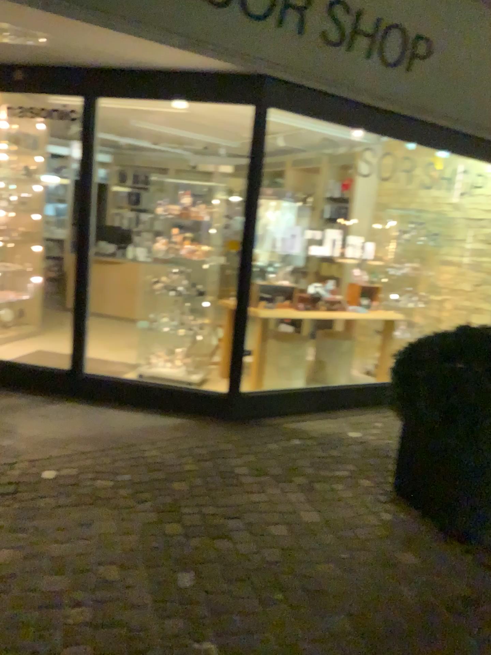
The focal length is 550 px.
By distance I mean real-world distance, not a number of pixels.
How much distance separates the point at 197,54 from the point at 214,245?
186 cm

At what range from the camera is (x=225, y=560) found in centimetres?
232

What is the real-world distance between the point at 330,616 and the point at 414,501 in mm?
1081

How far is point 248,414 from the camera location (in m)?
4.03

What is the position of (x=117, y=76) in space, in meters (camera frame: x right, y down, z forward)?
(-0.87, -1.67, 3.77)

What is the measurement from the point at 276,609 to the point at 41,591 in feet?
2.87

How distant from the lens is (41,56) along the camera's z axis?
365 centimetres

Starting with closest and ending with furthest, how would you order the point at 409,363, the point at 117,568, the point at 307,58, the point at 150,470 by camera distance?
the point at 117,568 < the point at 409,363 < the point at 150,470 < the point at 307,58

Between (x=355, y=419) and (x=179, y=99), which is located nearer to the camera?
(x=179, y=99)

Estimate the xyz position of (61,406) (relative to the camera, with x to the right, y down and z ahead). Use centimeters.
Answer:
(-129, 61, 386)

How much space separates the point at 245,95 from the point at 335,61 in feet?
2.20

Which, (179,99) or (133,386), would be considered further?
(133,386)

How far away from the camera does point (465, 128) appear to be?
4500 mm

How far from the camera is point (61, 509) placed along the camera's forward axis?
8.40ft

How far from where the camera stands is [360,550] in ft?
8.14

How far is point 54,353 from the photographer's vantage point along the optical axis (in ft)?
14.6

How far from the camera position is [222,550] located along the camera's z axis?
2.38m

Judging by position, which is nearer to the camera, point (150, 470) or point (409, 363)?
point (409, 363)

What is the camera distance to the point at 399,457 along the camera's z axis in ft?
10.1

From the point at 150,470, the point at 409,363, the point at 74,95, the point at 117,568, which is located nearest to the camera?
the point at 117,568

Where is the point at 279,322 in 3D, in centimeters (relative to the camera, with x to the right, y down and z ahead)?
(30, 2, 482)

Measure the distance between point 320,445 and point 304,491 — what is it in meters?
0.68

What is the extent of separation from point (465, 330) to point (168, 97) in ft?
8.10
